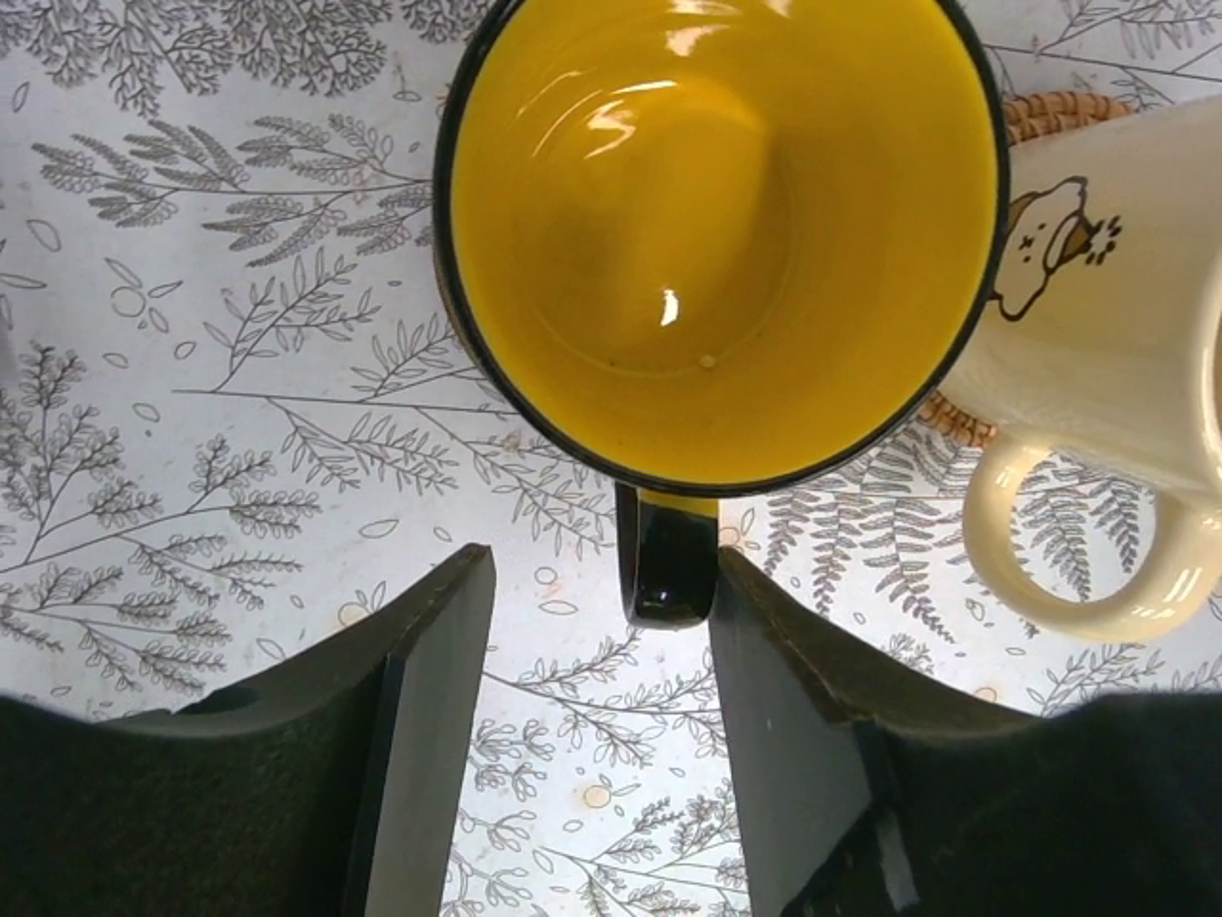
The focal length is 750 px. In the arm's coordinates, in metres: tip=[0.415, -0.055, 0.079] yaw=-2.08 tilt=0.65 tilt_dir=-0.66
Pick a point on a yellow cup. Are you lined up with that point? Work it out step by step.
Yellow cup: at (718, 214)
Going straight down, the gripper lands at: (574, 477)
Offset right in the image ≈ 0.032 m
Offset up in the image ≈ 0.070 m
Image right, in the arm's axes = (cos(yaw), sin(yaw)) = (cos(-2.08), sin(-2.08)) = (-0.487, -0.873)
Image up, in the arm's axes = (-sin(yaw), cos(yaw)) = (0.873, -0.487)
Move = offset right × image right + offset up × image up = 0.032 × (-0.487, -0.873) + 0.070 × (0.873, -0.487) = (0.046, -0.062) m
Target = tip + move = (0.415, -0.055) + (0.046, -0.062) = (0.461, -0.117) m
Length of the move = √(0.046² + (-0.062)²) = 0.077 m
Lined up (within 0.02 m)? 0.077 ≥ 0.02, so no
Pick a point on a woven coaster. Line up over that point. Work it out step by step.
Woven coaster: at (1045, 113)
Going straight down, the gripper lands at: (574, 477)
Offset right in the image ≈ 0.125 m
Offset up in the image ≈ 0.100 m
Image right, in the arm's axes = (cos(yaw), sin(yaw)) = (cos(-2.08), sin(-2.08)) = (-0.487, -0.873)
Image up, in the arm's axes = (-sin(yaw), cos(yaw)) = (0.873, -0.487)
Move = offset right × image right + offset up × image up = 0.125 × (-0.487, -0.873) + 0.100 × (0.873, -0.487) = (0.026, -0.158) m
Target = tip + move = (0.415, -0.055) + (0.026, -0.158) = (0.441, -0.213) m
Length of the move = √(0.026² + (-0.158)²) = 0.160 m
Already lined up (within 0.02 m)? 0.160 ≥ 0.02, so no
